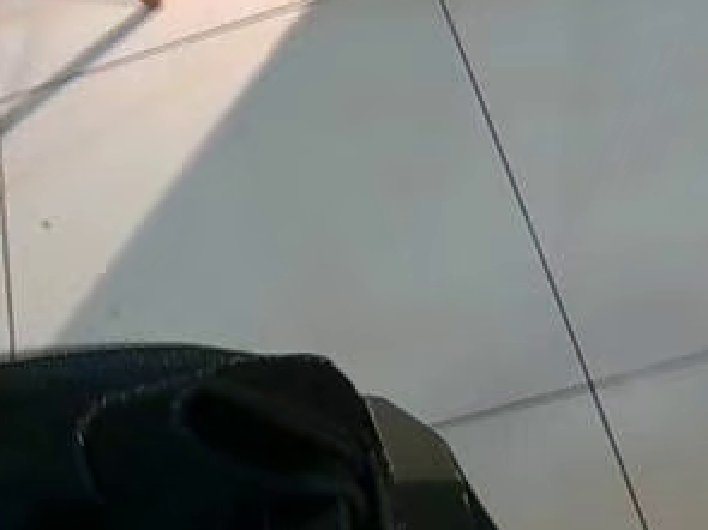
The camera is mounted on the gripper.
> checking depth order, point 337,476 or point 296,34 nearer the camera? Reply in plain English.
Pretty sure it's point 337,476.
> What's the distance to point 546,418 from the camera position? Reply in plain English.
Roughly 0.875 metres from the viewpoint.
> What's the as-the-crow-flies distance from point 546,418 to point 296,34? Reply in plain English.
Best guess: 0.522 metres.
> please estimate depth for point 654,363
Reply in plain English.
0.878 metres, roughly.
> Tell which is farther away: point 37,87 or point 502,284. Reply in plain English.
I'd go with point 37,87.
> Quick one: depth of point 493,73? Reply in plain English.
Its depth is about 1.043 metres.
